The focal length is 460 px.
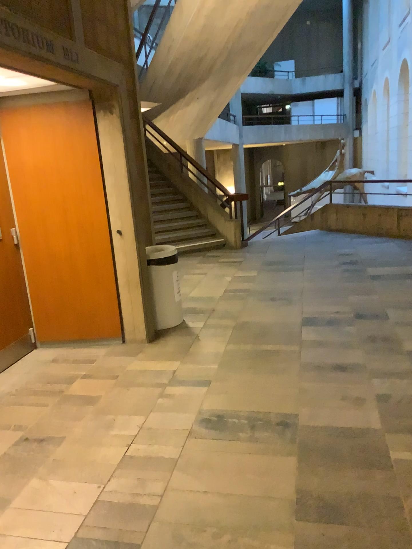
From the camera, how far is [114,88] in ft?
11.1

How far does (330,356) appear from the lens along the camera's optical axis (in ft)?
11.1

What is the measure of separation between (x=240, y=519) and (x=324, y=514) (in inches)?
13.9

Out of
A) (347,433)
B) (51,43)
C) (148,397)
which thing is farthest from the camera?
(148,397)

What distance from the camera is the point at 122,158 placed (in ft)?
11.9

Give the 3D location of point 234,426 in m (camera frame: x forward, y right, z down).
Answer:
(2.59, 0.16, 0.90)

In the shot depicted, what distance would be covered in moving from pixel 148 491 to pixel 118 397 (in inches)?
38.5

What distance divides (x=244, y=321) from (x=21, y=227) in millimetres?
2119

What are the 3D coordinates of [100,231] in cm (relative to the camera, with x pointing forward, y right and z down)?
(378, -87, -31)

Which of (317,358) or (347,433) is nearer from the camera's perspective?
(347,433)

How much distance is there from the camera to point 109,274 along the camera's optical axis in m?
3.87

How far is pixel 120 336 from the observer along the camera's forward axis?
13.1 ft

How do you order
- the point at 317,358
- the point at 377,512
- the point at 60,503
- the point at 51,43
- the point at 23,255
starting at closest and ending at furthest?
the point at 377,512
the point at 60,503
the point at 51,43
the point at 317,358
the point at 23,255

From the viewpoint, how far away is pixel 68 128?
3604 mm

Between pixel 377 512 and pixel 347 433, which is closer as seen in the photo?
pixel 377 512

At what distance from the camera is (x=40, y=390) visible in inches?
127

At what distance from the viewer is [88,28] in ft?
12.2

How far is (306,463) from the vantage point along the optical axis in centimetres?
223

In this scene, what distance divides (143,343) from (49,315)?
2.84 feet

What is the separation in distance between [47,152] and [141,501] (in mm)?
2728

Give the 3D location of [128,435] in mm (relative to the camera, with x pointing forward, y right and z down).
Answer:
(2592, -435, 951)

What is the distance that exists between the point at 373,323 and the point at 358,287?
3.41 feet

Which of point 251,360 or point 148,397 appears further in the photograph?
point 251,360
